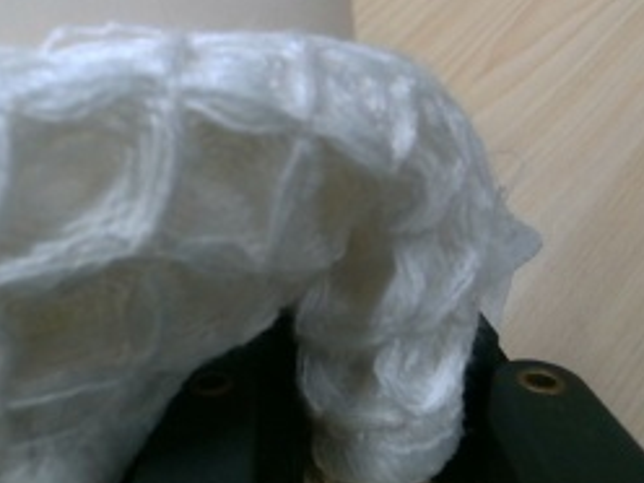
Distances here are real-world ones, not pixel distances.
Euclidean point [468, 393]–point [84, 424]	2 in
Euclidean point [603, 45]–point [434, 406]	8 in
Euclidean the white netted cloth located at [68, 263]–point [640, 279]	6 in
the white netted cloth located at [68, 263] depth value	2 in
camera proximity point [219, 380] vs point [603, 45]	point [219, 380]
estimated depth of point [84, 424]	2 in
